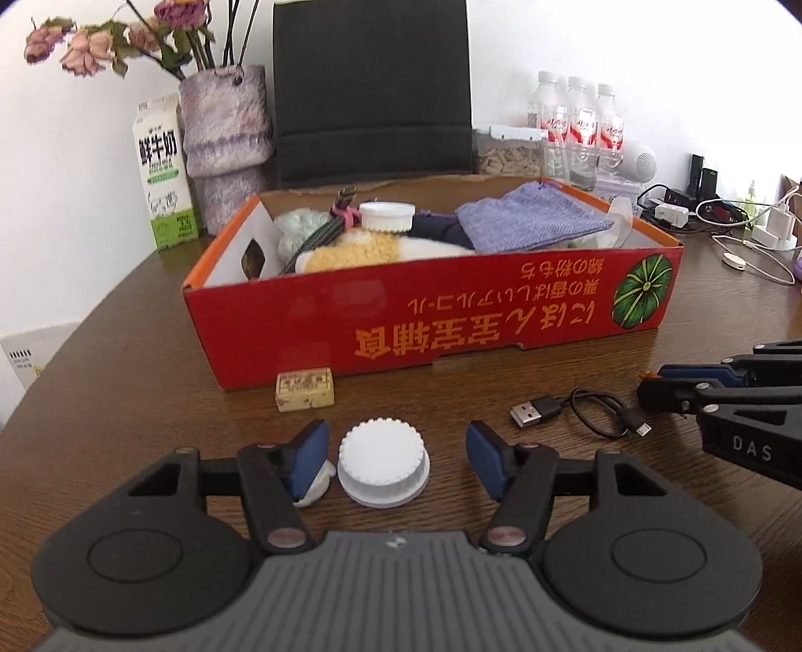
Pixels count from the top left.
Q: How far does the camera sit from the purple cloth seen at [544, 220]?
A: 9.8 inches
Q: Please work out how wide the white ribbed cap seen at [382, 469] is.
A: 1.5 inches
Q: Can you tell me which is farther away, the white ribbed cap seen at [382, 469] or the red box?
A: the red box
